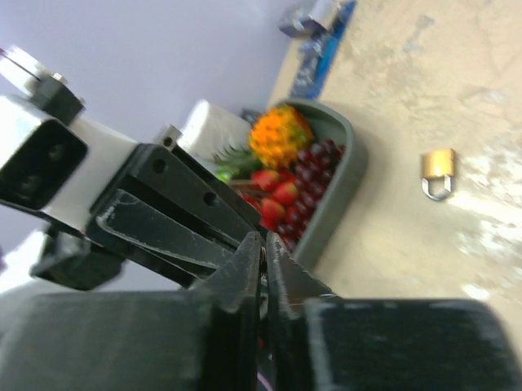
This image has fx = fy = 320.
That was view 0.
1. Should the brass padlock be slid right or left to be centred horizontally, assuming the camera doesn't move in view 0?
left
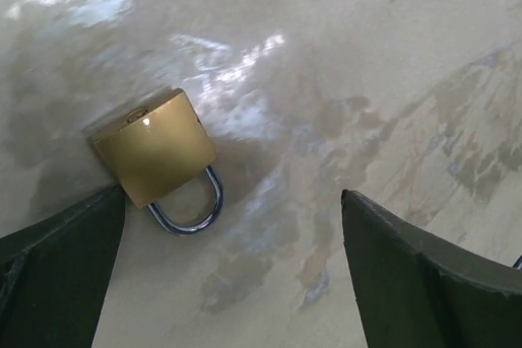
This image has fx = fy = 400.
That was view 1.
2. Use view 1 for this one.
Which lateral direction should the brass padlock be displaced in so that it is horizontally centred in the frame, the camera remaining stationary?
right
